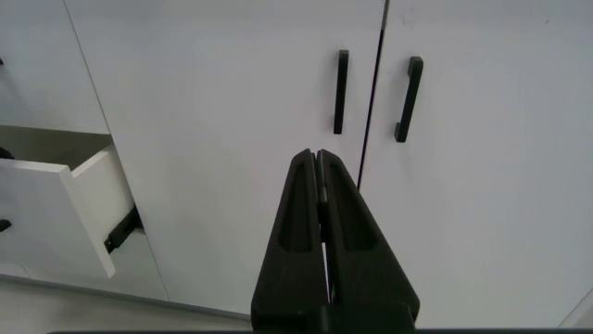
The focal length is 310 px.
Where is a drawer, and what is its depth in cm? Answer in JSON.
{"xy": [67, 200], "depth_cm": 44.1}
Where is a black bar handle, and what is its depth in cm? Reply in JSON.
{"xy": [417, 64], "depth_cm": 36.3}
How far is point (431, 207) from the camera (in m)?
0.500
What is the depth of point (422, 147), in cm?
44.3
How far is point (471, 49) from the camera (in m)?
0.364
